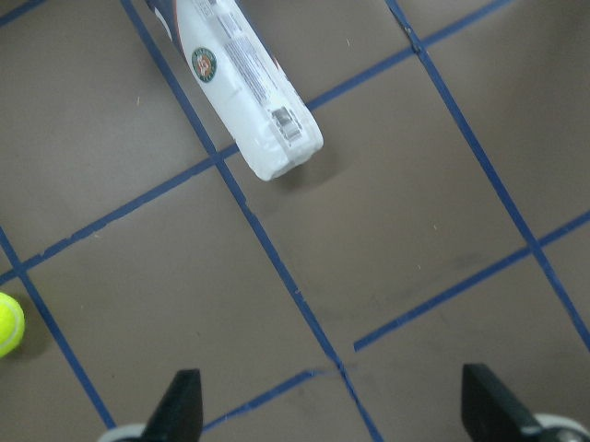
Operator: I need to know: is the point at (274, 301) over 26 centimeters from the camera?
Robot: Yep.
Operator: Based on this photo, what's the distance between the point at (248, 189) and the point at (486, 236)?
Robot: Somewhere around 25.3 centimeters.
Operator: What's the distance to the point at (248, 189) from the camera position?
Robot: It's about 45.0 centimeters away.
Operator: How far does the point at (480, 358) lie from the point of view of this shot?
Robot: 44.3 centimeters, roughly.
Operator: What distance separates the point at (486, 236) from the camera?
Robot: About 44.2 centimeters from the camera.
